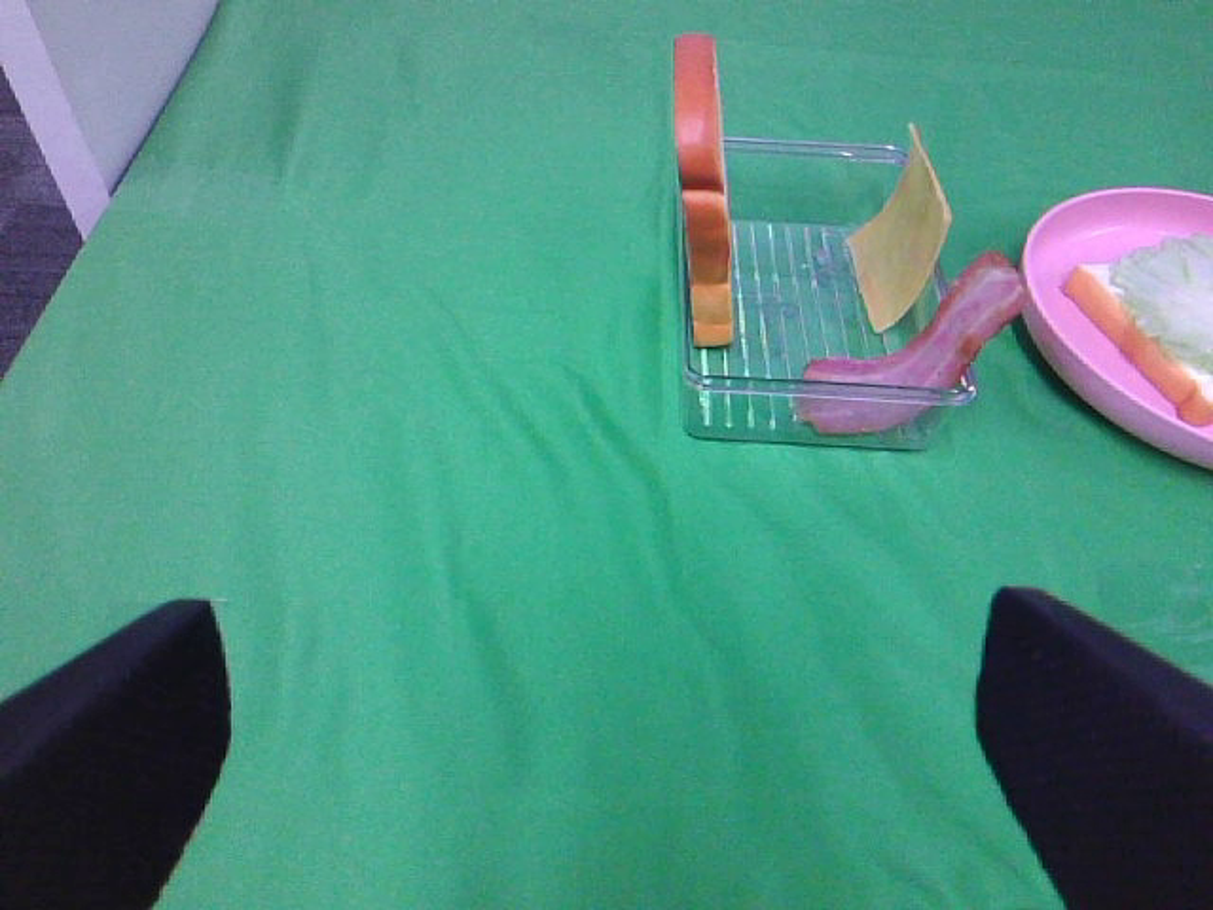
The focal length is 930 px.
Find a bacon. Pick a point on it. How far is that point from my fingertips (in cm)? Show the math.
Where the fingertips would meet: pixel (602, 659), depth ≈ 12.1 cm
Bacon: pixel (988, 294), depth ≈ 42.8 cm
Forward = object depth - fingertip depth = 42.8 - 12.1 = 30.7 cm
Right of the fingertips ≈ 17.5 cm
Down from the fingertips ≈ -8.6 cm
Distance = sqrt(forward^2 + right^2 + down^2) = sqrt(30.7^2 + 17.5^2 + (-8.6)^2) = 36.4 cm
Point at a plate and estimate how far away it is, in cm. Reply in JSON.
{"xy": [1102, 226], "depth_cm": 56.3}
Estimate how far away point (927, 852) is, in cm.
34.5
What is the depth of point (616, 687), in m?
0.378
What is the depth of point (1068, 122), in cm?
66.3
